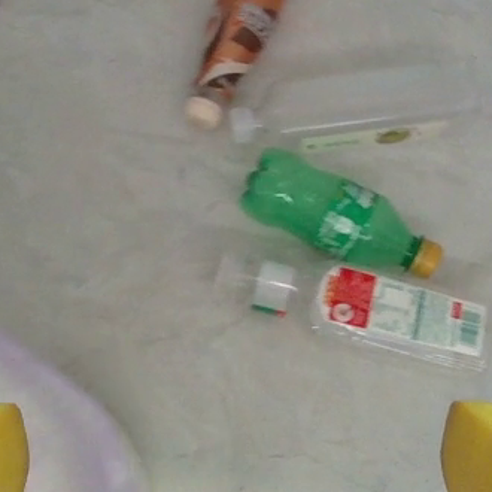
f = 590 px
At a 0.04 metres opening, is the green bottle too wide for the gripper fingers? Answer: Yes
Horizontal centring check: should the green bottle move left or right, with the camera held still? Answer: left
